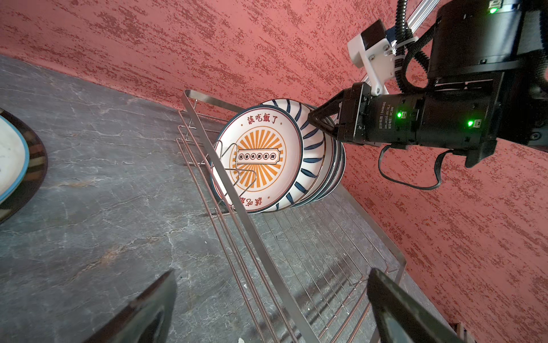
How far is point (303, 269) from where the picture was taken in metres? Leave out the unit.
0.354
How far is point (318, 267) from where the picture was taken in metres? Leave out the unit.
0.379
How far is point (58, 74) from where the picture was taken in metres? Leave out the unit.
0.341
